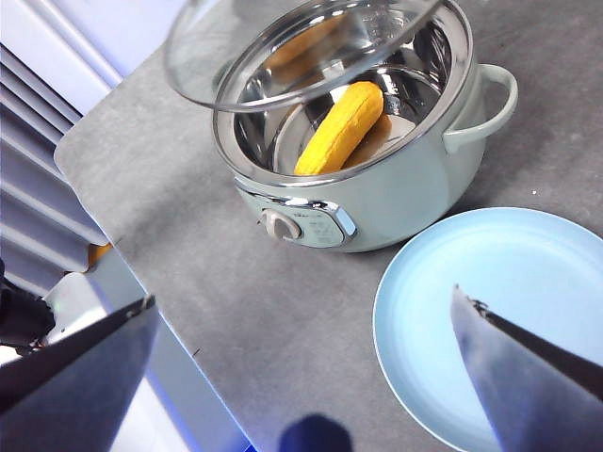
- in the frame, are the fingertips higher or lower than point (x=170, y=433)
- higher
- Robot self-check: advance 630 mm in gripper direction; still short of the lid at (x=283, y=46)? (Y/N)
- N
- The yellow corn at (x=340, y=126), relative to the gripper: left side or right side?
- right
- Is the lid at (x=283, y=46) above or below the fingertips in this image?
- above
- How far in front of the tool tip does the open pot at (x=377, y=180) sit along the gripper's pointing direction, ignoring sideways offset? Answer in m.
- 0.194 m
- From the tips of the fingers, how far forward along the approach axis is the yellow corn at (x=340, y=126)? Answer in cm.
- 29.9 cm
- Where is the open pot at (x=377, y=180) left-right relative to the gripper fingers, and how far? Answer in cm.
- 5.2 cm to the right
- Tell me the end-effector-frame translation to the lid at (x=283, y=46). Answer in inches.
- 1.0 in to the left, 3.3 in up, 14.3 in forward
